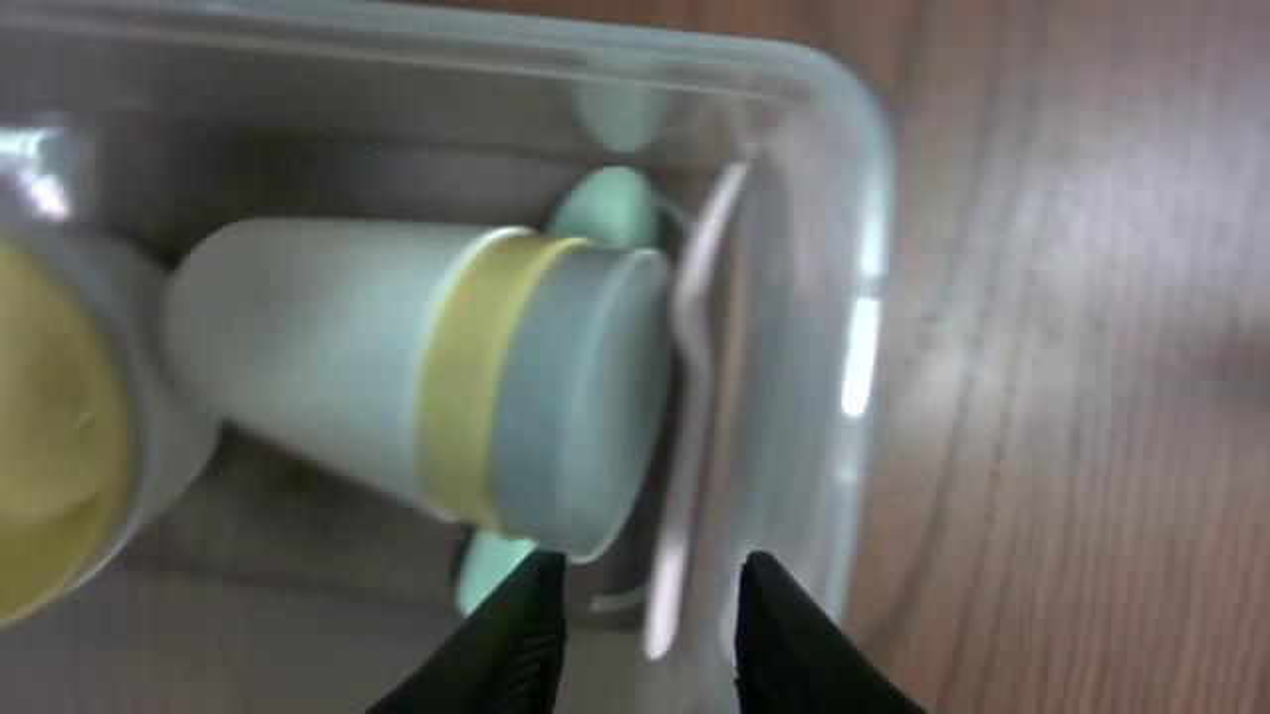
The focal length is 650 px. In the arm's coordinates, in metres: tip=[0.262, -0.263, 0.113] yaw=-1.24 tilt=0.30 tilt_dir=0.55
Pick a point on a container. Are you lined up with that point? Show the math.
Container: at (354, 110)
Spot straight below the gripper: (661, 401)
Error right in the picture ~ -0.098 m
Error up in the picture ~ 0.092 m
Picture right, in the arm's axes = (cos(yaw), sin(yaw)) = (cos(-1.24), sin(-1.24)) = (0.325, -0.946)
Picture up, in the arm's axes = (-sin(yaw), cos(yaw)) = (0.946, 0.325)
Move = error right * picture right + error up * picture up = -0.098 * (0.325, -0.946) + 0.092 * (0.946, 0.325) = (0.055, 0.123) m
Goal = tip + move = (0.262, -0.263) + (0.055, 0.123) = (0.317, -0.140) m
Length of the move = sqrt(0.055**2 + 0.123**2) = 0.135 m
Lined up (within 0.02 m)? 0.135 >= 0.02, so no
